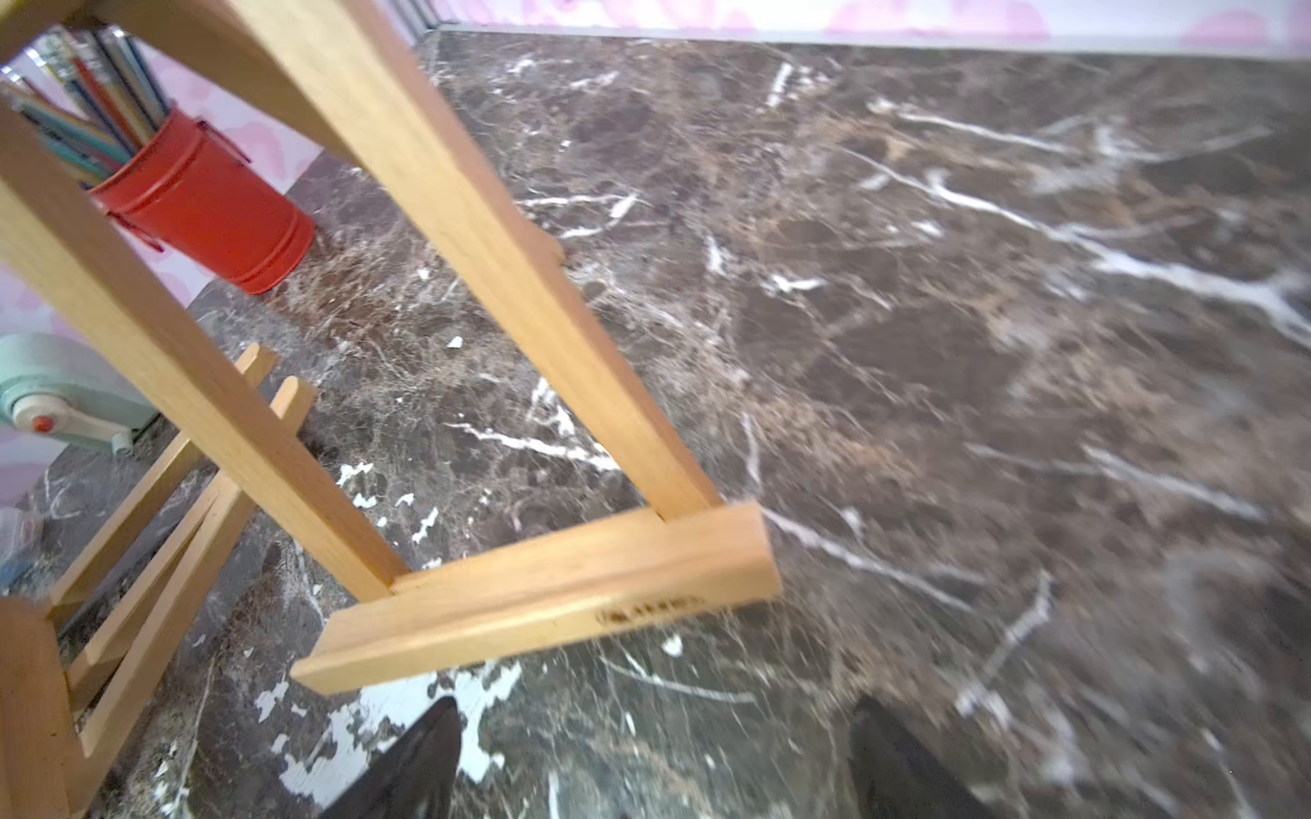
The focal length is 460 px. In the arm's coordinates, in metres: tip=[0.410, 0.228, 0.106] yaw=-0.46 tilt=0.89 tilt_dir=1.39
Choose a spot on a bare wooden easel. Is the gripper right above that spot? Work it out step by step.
Bare wooden easel: at (676, 558)
Where the gripper would land: (744, 642)
Error right in the picture ≈ -0.013 m
Error up in the picture ≈ 0.026 m
Picture right, in the arm's axes = (cos(yaw), sin(yaw)) = (cos(-0.46), sin(-0.46)) = (0.896, -0.444)
Picture up, in the arm's axes = (-sin(yaw), cos(yaw)) = (0.444, 0.896)
Move = error right × picture right + error up × picture up = -0.013 × (0.896, -0.444) + 0.026 × (0.444, 0.896) = (0.000, 0.029) m
Goal = tip + move = (0.410, 0.228) + (0.000, 0.029) = (0.410, 0.257) m
Distance to move = √(0.000² + 0.029²) = 0.029 m
Lined up (within 0.02 m)? 0.029 ≥ 0.02, so no
